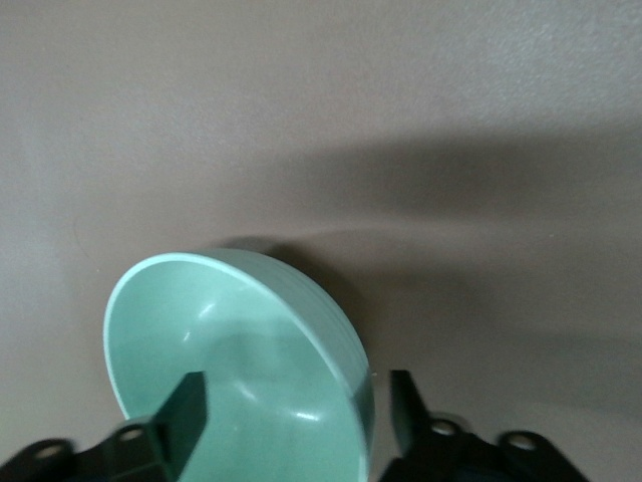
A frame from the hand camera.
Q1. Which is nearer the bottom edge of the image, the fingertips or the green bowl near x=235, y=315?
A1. the fingertips

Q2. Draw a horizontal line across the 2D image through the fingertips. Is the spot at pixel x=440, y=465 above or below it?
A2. below

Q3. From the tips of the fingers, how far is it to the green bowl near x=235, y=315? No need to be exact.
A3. 0.06 m

